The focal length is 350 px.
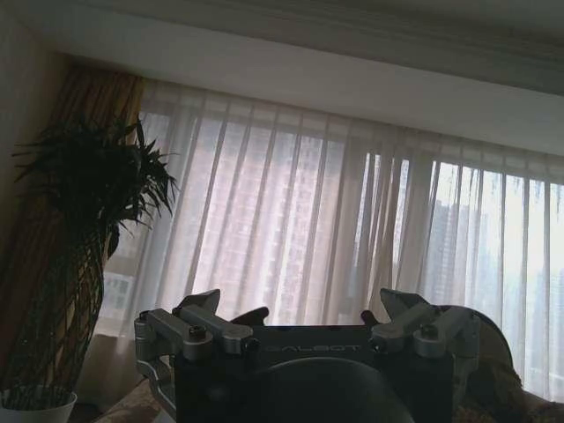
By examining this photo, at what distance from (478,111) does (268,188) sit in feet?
4.687

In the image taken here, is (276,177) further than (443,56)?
Yes

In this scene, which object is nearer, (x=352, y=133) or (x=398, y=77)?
(x=398, y=77)

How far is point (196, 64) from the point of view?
84.43 inches

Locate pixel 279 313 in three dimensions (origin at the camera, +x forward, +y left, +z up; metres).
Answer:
(2.388, 0.024, -0.669)

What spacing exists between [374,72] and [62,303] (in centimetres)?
199.9

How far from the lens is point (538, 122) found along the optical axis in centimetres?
209.8

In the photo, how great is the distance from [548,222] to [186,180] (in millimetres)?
2726

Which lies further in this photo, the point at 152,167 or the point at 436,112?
the point at 436,112

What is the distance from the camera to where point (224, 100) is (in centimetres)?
263.0

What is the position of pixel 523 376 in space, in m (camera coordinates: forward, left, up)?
(2.376, -1.652, -1.109)

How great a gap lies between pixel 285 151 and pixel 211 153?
546 mm

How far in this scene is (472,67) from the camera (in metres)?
1.784

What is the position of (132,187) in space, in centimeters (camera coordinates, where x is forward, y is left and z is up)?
(172.0, 74.8, 14.3)

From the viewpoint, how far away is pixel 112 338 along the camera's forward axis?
7.624 ft

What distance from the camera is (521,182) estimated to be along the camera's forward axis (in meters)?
2.652

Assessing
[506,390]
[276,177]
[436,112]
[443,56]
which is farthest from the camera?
[276,177]

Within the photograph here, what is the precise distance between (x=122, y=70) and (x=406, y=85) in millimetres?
1916

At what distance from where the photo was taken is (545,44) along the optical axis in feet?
5.796

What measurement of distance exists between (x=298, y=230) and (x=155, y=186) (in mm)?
1011

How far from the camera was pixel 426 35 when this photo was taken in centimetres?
177.2

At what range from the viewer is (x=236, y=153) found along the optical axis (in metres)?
2.566

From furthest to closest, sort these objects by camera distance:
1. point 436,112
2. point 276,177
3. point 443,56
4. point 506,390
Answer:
point 276,177, point 436,112, point 443,56, point 506,390
